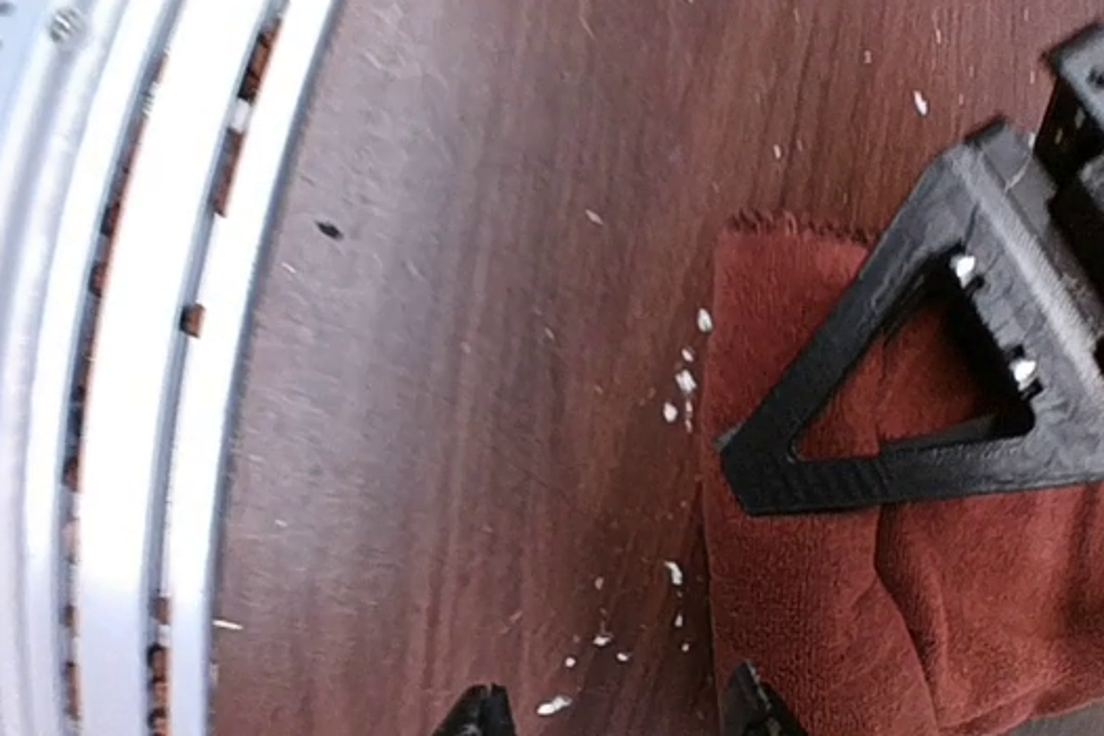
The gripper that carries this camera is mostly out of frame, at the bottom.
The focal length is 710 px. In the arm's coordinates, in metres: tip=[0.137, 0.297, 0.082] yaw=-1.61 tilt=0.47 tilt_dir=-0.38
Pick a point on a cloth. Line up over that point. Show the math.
Cloth: at (922, 625)
Spot straight below the gripper: (568, 576)
Offset right in the image ≈ 0.085 m
Offset up in the image ≈ -0.015 m
Image right, in the arm's axes = (cos(yaw), sin(yaw)) = (cos(-1.61), sin(-1.61)) = (-0.039, -0.999)
Image up, in the arm's axes = (-sin(yaw), cos(yaw)) = (0.999, -0.039)
Move = offset right × image right + offset up × image up = 0.085 × (-0.039, -0.999) + (-0.015) × (0.999, -0.039) = (-0.018, -0.084) m
New position = tip + move = (0.137, 0.297) + (-0.018, -0.084) = (0.119, 0.213) m
Length of the move = √((-0.018)² + (-0.084)²) = 0.086 m
Lined up to begin with (within 0.02 m)? 0.086 ≥ 0.02, so no
